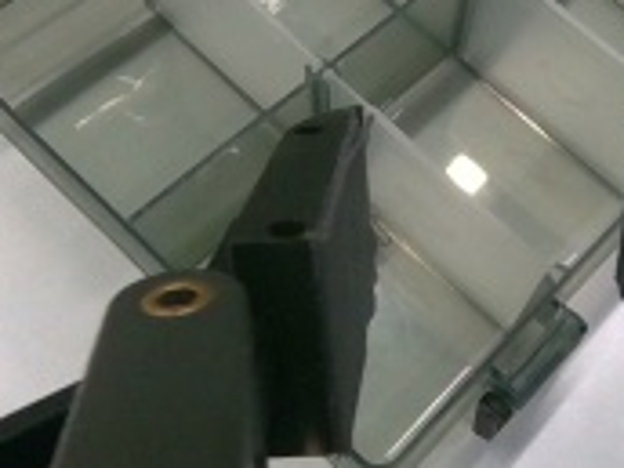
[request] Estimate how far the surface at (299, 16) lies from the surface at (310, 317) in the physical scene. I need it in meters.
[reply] 0.146 meters
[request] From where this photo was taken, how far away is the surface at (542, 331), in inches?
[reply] 5.5 inches
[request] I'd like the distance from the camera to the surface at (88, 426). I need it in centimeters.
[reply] 6.6 centimeters
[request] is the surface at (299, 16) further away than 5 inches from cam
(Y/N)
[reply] Y
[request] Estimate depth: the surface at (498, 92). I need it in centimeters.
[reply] 20.4 centimeters
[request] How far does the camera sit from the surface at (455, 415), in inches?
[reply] 5.4 inches
